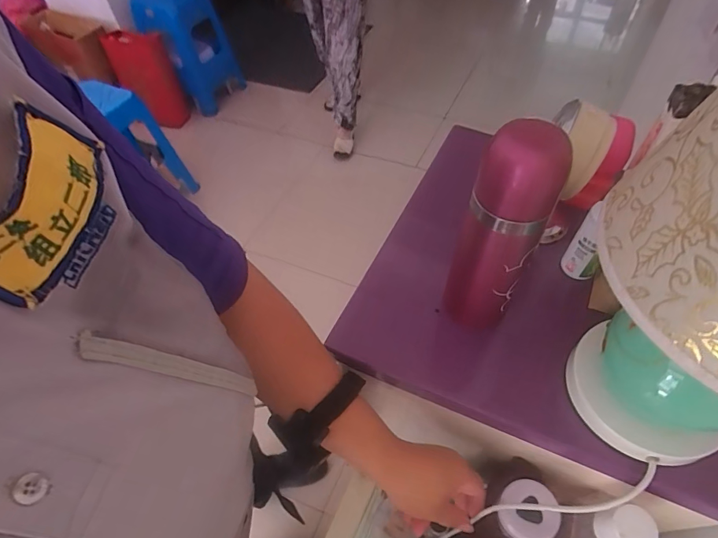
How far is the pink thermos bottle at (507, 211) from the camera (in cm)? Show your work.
Edge pixels: (543, 119), (462, 325)
Physical size: about 18.9 cm
Size in pixels = sqrt((543 - 462)^2 + (325 - 119)^2) = 221 px
Focal length: about 410 px
Distance from the camera = focal length * physical size / size in pixels = 410 * 18.9 / 221 = 35.1 cm
